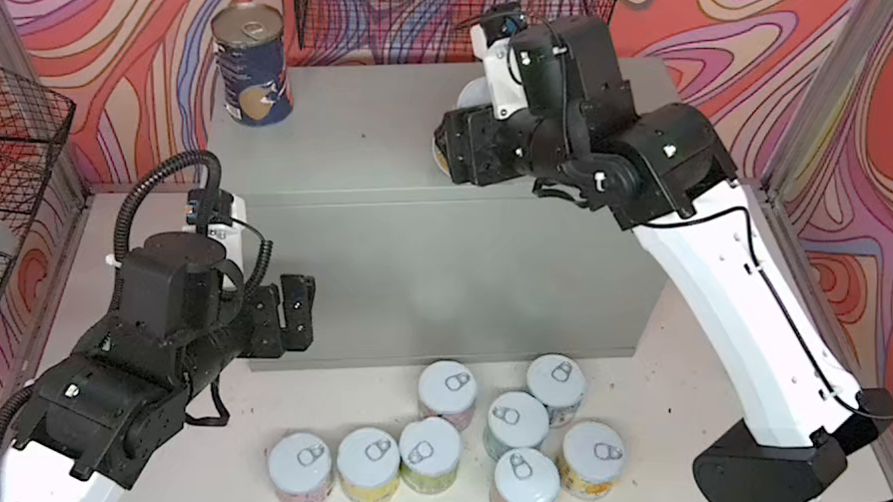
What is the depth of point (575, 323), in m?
1.060
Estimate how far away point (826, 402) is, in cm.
48.5
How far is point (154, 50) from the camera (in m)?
1.076
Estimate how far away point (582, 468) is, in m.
0.868
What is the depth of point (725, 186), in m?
0.496
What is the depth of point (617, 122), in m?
0.530
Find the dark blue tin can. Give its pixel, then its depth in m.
(249, 37), 0.734 m
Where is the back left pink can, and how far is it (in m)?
(447, 389), 0.929 m
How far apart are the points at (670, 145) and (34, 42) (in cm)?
92.9
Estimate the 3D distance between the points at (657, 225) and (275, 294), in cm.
30.5
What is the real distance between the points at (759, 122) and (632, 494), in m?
0.667
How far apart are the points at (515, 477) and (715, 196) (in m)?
0.476
